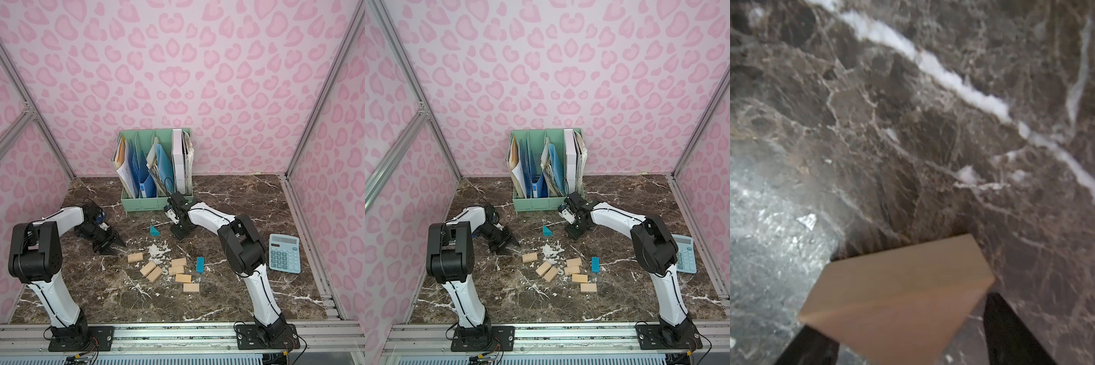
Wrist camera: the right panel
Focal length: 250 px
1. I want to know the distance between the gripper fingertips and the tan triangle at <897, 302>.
Approximately 2.5 centimeters.
